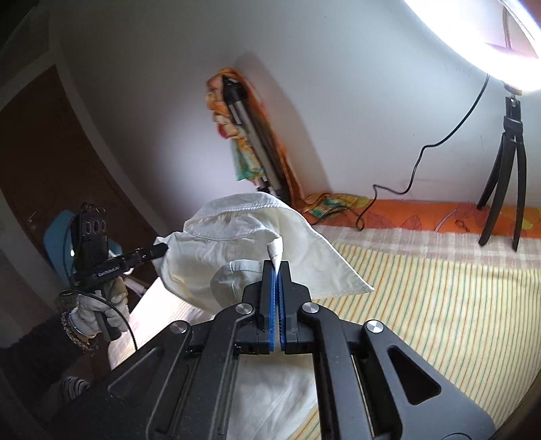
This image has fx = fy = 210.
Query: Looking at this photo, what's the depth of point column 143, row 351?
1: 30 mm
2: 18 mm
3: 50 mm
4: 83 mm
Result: 3
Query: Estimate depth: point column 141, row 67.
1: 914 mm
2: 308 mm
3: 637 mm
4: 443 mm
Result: 4
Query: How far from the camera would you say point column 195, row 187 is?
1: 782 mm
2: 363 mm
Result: 1
